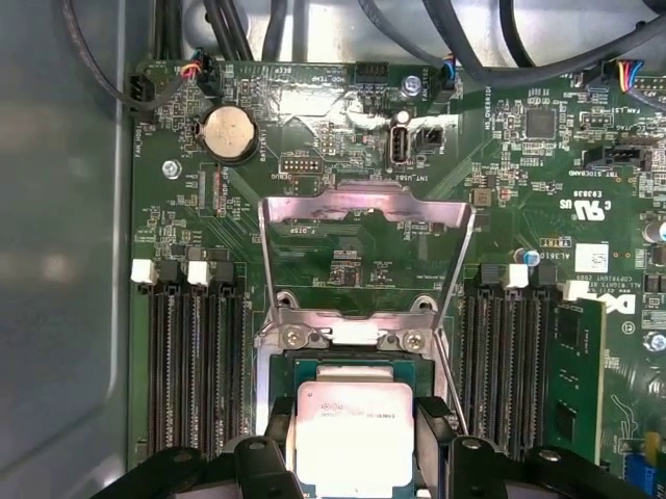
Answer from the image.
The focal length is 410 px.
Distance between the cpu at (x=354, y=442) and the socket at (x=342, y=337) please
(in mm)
38

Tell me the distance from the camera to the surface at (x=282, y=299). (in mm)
168

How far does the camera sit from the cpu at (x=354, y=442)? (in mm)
151

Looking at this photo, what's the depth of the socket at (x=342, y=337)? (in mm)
162

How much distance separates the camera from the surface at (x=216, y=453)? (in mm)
167

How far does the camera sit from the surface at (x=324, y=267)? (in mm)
167

